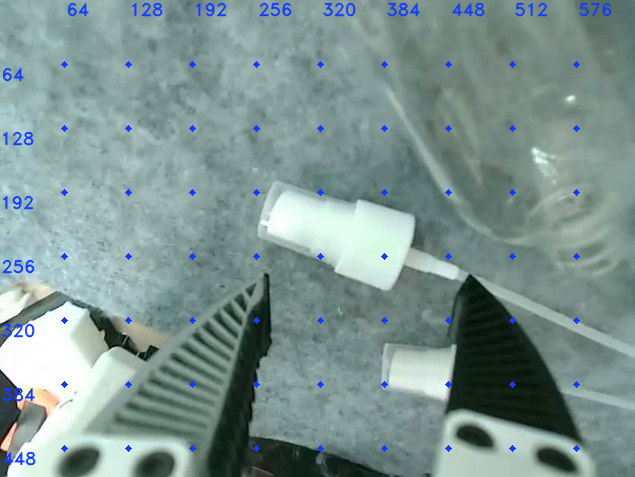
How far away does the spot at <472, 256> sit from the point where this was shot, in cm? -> 14.8 centimeters or so.
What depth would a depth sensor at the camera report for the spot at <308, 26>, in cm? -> I'd say 11.6 centimeters.
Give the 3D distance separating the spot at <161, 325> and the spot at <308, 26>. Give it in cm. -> I get 13.7 centimeters.
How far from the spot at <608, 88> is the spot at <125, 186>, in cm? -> It's about 14.6 centimeters.
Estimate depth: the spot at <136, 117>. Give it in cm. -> Around 13.8 centimeters.
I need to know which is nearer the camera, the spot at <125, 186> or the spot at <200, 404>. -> The spot at <200, 404> is nearer the lens.
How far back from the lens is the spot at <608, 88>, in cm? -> It's about 11.3 centimeters away.
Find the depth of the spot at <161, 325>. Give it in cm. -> The depth is 19.4 centimeters.
